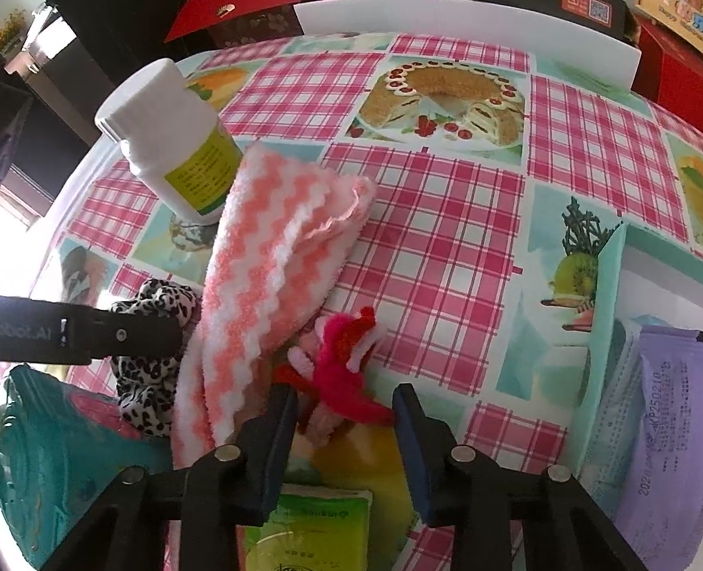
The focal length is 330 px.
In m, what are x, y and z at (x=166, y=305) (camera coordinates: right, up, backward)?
(-0.088, -0.009, -0.138)

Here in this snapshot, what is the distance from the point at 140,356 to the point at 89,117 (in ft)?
2.70

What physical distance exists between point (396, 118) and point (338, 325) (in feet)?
0.48

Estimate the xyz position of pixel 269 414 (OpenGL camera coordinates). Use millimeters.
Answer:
(-24, -39, -91)

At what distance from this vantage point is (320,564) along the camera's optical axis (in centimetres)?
8.1

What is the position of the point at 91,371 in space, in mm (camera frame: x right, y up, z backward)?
(-176, -55, -164)

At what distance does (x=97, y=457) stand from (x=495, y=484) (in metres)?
0.13

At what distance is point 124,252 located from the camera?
7.90 inches

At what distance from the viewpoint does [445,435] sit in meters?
0.08

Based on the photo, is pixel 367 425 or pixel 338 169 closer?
pixel 367 425

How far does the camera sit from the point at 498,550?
0.04 m

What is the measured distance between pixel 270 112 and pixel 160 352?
0.642ft

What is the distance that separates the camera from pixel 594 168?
0.483 ft

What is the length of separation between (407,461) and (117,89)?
0.703ft

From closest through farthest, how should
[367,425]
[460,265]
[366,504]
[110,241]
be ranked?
[366,504] → [367,425] → [460,265] → [110,241]

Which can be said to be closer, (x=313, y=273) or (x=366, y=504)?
(x=366, y=504)

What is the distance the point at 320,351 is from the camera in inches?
4.88

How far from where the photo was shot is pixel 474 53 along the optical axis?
21.0cm

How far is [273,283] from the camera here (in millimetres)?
127

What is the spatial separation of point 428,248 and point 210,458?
123mm

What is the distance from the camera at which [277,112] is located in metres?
0.22

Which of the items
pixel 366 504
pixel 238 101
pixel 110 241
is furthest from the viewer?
pixel 238 101

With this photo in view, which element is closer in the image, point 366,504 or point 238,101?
point 366,504
